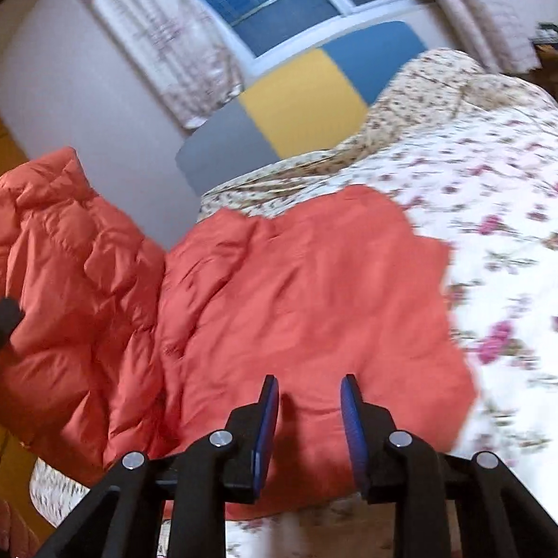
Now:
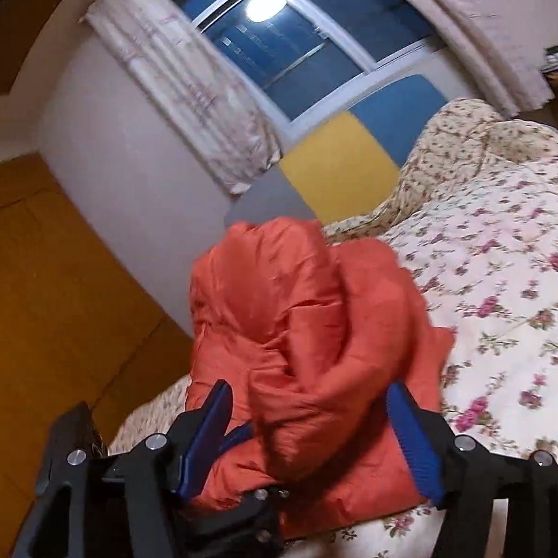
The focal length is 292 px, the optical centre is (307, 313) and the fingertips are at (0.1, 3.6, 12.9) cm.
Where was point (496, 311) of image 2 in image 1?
[501, 230]
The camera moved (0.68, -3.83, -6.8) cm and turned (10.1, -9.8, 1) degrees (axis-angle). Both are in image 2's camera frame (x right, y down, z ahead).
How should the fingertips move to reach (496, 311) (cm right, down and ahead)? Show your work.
Same point in image 1: (501, 230)
Lens distortion: too large to triangulate
Estimated depth ≈ 24.3 cm
Right of the camera ≈ 18.7 cm
Down from the camera ≈ -0.2 cm
From the fingertips = (right, down, depth) - fingertips = (18.7, -0.2, 24.3) - (0.1, 3.6, 12.9) = (18.6, -3.8, 11.4) cm
Between the fingers? no
